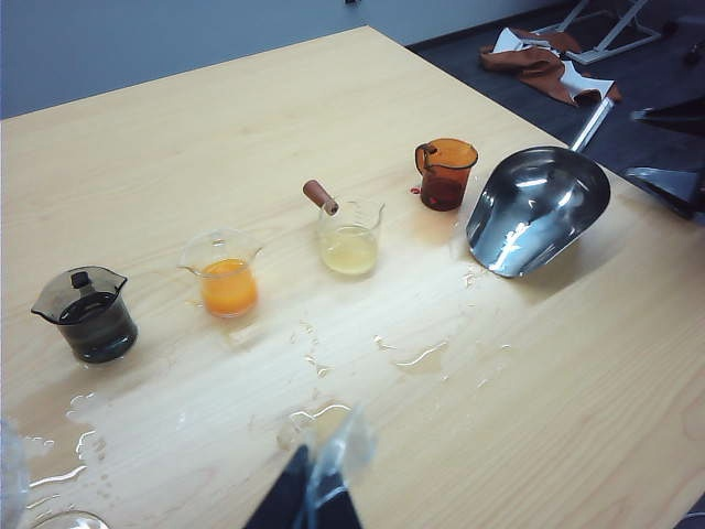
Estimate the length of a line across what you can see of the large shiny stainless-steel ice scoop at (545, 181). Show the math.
True size: about 11.3 cm
Opposite edges: (522, 150), (582, 230)
Size in the image = sqrt((582 - 522)^2 + (230 - 150)^2) = 100 px
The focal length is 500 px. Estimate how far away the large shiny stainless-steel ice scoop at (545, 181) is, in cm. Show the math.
Distance = focal length * true size / size in the image = 500 * 11.3 / 100 = 56.5 cm
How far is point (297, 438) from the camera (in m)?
0.380
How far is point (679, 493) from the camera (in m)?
0.366
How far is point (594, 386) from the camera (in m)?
0.423
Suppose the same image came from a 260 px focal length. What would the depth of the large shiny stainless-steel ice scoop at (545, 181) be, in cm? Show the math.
Distance = focal length * true size / size in the image = 260 * 11.3 / 100 = 29.4 cm
